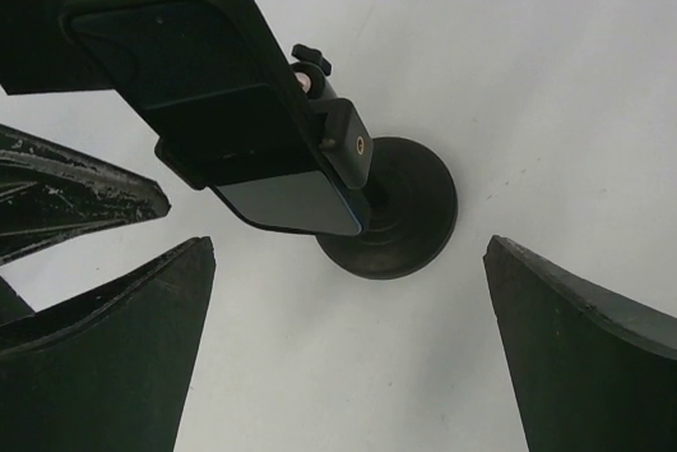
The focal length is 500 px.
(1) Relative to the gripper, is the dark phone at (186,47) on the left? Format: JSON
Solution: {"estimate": true}
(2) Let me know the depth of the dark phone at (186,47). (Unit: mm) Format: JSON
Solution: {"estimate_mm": 164}
